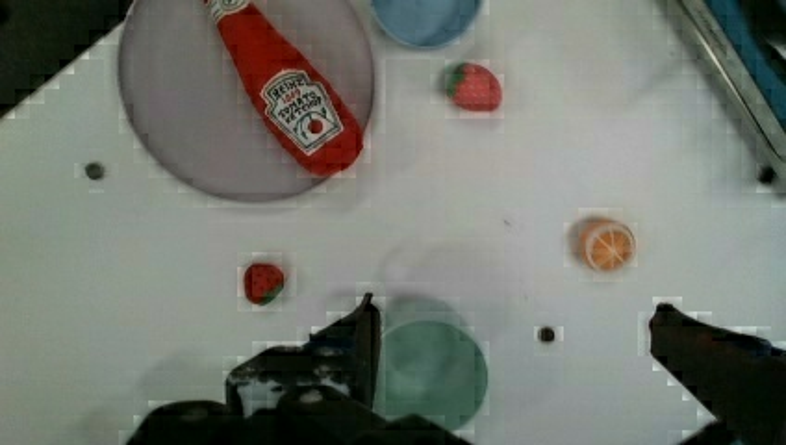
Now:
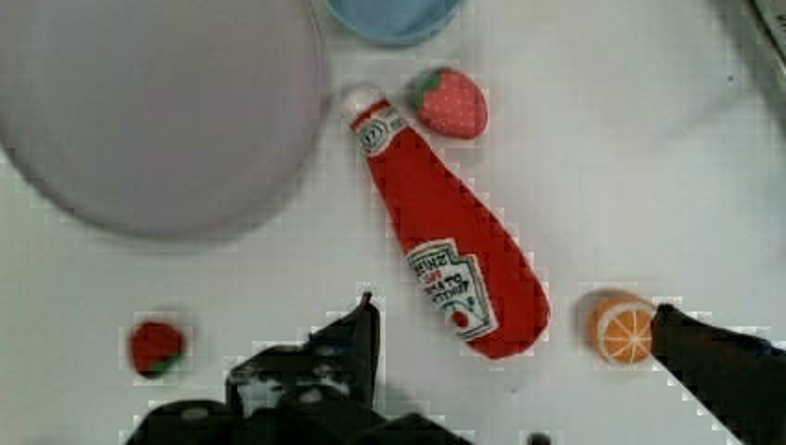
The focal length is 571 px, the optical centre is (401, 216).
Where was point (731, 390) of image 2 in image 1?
on the gripper
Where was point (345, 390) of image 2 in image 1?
on the gripper
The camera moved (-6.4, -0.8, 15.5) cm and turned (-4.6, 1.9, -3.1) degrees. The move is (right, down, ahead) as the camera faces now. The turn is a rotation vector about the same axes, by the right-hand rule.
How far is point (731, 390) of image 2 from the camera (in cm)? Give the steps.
In image 1: it moves with the camera, so can't triangulate
Estimated depth ≈ 13.2 cm
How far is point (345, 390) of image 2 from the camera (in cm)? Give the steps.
In image 1: it moves with the camera, so can't triangulate
Estimated depth ≈ 10.8 cm
